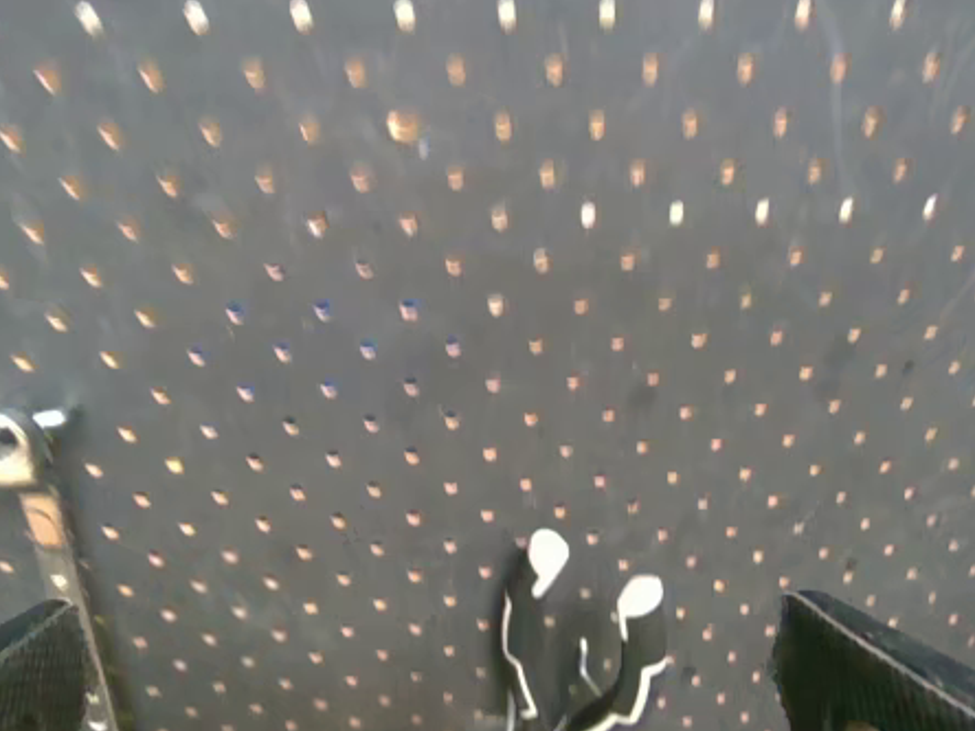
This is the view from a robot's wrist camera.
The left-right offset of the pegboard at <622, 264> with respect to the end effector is 5.2 centimeters right.
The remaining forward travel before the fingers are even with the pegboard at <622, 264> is 13.4 centimeters.
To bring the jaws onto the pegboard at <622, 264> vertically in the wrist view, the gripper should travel 1.2 centimeters up.
